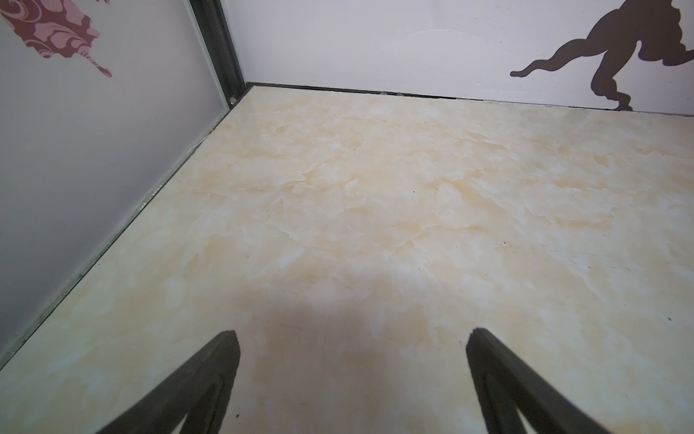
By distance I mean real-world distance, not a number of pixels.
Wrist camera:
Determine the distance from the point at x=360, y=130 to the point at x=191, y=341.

26.3 cm

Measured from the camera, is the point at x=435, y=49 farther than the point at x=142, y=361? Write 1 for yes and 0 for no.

1

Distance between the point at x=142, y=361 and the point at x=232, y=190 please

14.3 cm

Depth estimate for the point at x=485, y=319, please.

16.7 cm

